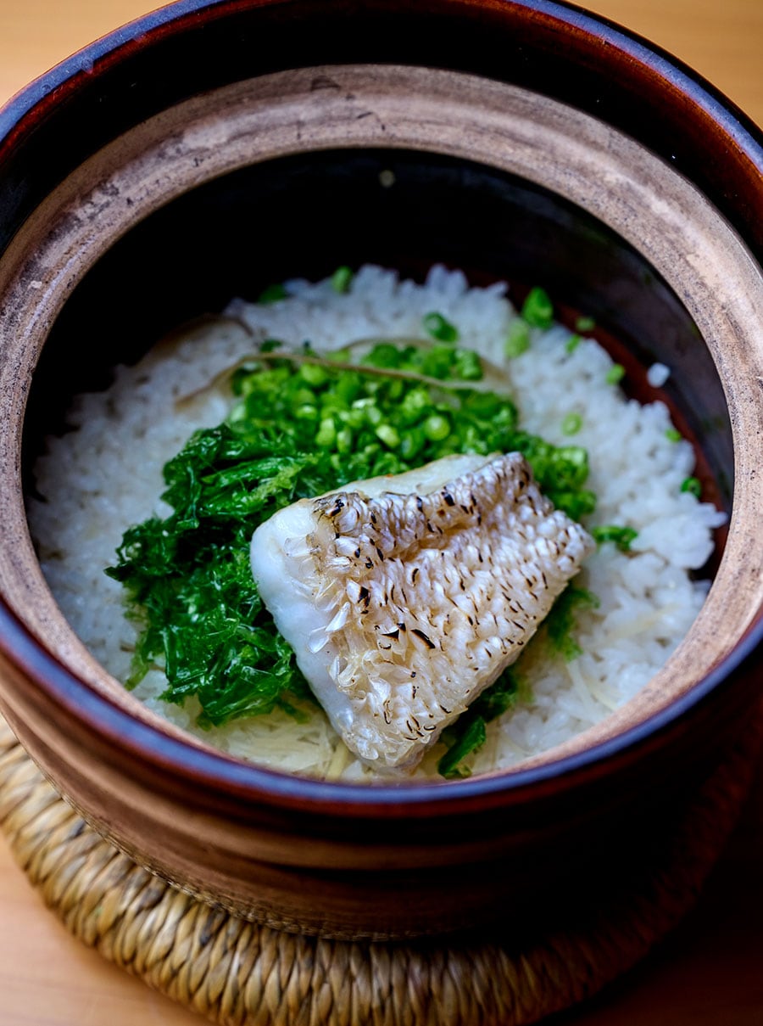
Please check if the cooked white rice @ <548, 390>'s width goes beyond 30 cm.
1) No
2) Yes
1)
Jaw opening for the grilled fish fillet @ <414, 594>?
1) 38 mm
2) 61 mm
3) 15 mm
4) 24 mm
2)
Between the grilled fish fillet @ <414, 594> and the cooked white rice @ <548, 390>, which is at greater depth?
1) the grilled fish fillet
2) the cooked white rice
2)
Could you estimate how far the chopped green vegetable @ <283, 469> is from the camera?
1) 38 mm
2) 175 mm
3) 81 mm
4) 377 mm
4)
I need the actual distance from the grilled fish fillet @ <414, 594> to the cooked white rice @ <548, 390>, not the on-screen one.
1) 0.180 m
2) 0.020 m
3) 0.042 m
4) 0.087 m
4)
